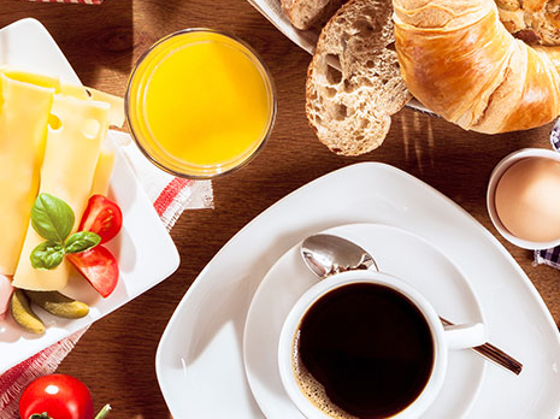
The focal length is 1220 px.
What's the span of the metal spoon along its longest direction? Best guess, 14.0 cm.
